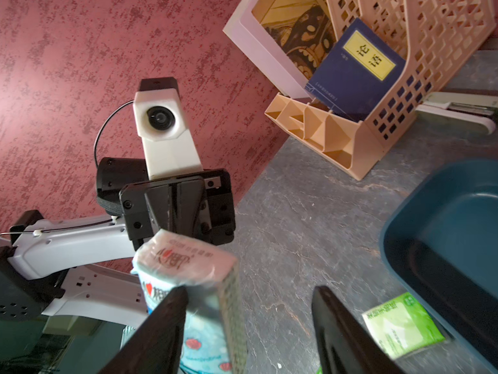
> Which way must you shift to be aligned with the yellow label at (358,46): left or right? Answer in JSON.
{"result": "right"}
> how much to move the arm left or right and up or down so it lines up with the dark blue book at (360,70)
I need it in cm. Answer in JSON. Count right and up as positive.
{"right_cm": 20.5, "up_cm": 7.1}
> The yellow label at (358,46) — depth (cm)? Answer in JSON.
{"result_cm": 38.2}
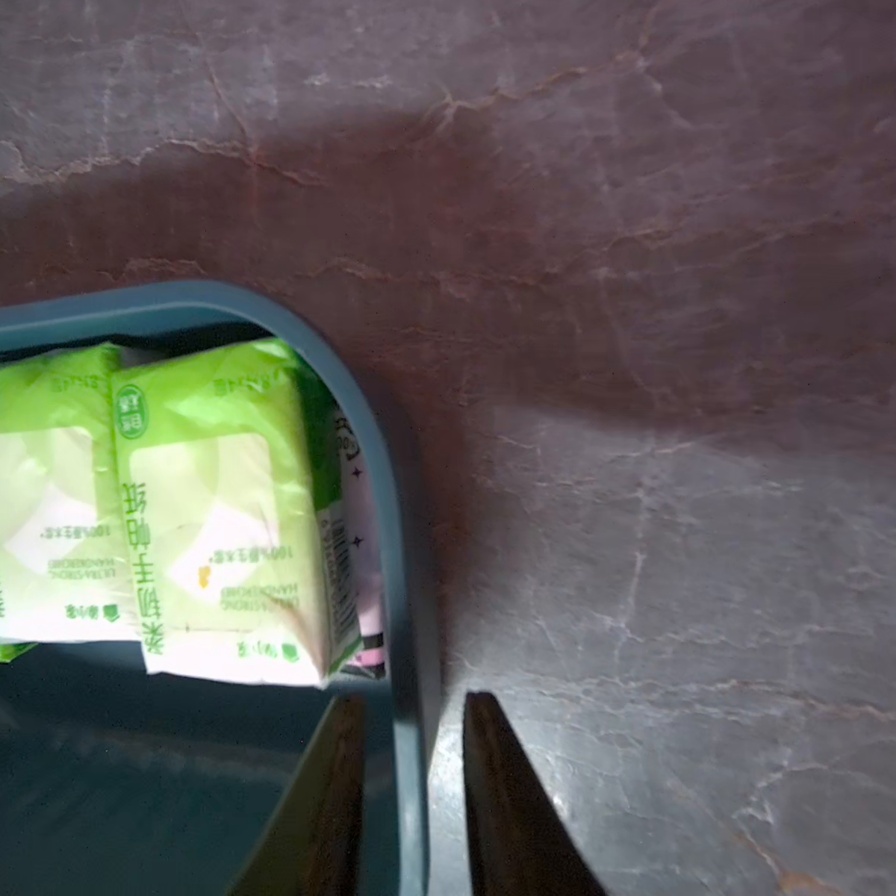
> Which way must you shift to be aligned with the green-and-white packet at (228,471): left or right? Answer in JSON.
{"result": "left"}
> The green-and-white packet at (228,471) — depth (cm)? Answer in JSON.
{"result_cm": 11.5}
